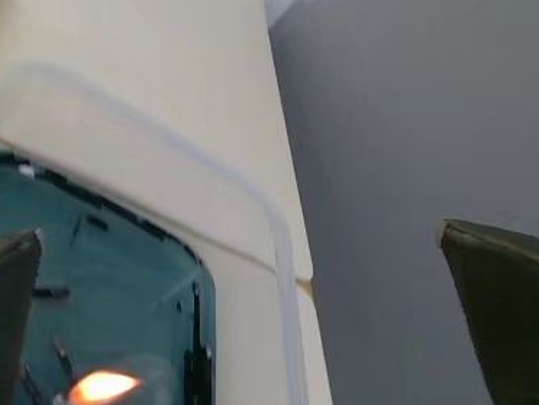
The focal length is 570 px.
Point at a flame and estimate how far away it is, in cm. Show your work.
Pixel: (99, 388)
Edges: (94, 371), (109, 403)
Size in pixels = sqrt((109 - 94)**2 + (403 - 371)**2) = 35 px
True size ~ 1.5 cm
Distance = focal length * true size / size in pixels = 570 * 1.5 / 35 = 24.4 cm
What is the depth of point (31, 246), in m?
0.096
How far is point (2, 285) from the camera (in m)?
0.082
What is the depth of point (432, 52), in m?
0.475
